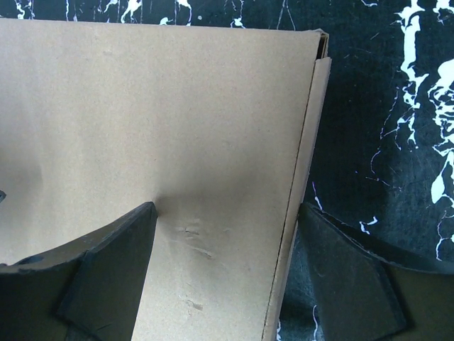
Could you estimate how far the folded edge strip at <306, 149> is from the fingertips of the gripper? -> About 5.3 cm.
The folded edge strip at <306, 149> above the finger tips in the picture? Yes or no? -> Yes.
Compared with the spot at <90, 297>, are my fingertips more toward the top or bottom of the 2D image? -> The fingertips are closer to the top edge than the spot at <90, 297>.
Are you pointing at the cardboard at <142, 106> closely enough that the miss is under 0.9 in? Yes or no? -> no
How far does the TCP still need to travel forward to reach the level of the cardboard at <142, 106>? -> 4.0 cm ahead.
